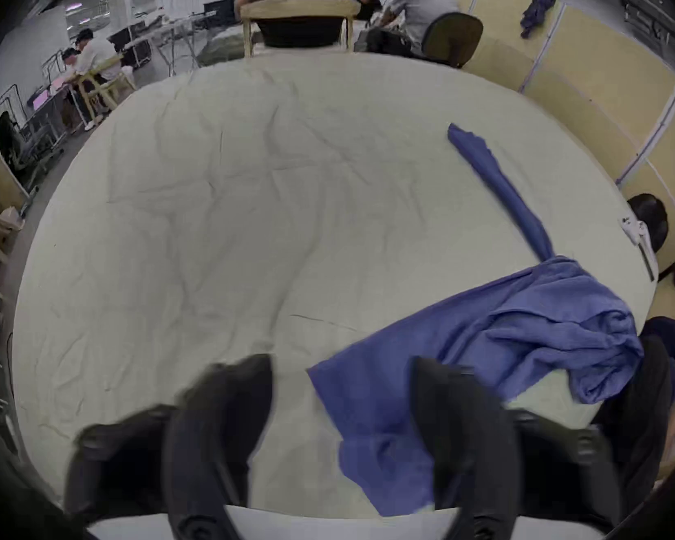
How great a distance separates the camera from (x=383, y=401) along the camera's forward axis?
153mm

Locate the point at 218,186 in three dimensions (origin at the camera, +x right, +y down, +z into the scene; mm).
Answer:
(-146, -100, 247)

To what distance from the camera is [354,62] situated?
506 mm

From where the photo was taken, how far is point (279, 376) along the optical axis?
0.169 metres

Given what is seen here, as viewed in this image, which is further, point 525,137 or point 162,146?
point 525,137

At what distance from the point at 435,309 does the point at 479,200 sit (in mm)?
184

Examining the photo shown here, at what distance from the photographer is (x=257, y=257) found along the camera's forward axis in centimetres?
21.1

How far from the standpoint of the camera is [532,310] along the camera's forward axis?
15.6 centimetres

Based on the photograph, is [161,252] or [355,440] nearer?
[355,440]

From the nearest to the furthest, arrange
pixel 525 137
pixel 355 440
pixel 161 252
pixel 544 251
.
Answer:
pixel 355 440, pixel 161 252, pixel 544 251, pixel 525 137

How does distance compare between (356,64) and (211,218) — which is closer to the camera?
(211,218)

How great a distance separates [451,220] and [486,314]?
0.123 metres

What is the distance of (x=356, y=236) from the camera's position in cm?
22.9

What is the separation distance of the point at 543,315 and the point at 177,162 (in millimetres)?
477

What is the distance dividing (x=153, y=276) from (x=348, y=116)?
366 mm

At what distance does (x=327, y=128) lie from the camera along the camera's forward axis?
0.311m

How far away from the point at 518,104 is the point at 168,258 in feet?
3.889

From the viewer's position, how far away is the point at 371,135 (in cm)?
31.1

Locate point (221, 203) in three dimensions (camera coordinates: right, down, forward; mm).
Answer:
(-132, -74, 236)

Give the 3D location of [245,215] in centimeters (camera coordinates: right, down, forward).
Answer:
(-9.8, -5.7, 23.0)

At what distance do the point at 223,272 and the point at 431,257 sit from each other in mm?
206

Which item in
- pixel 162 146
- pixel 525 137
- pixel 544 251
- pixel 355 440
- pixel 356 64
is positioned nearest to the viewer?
pixel 355 440

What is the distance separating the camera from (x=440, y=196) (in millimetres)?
265
